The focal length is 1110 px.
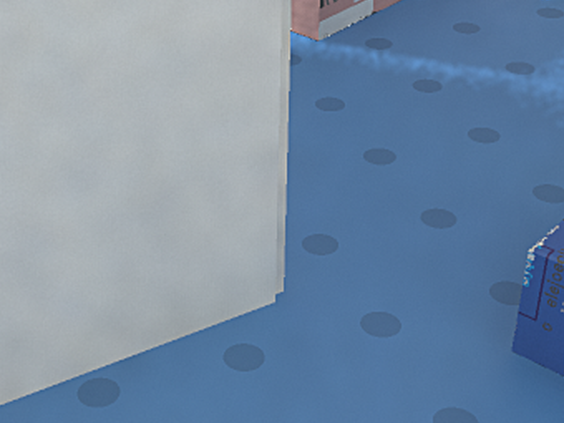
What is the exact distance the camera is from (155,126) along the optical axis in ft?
1.009

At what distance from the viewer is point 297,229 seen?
40.6 cm

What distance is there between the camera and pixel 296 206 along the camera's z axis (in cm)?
41.8

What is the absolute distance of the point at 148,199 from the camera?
0.319 metres

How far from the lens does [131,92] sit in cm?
29.7

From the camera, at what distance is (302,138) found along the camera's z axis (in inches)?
18.13

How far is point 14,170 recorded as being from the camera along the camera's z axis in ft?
0.946
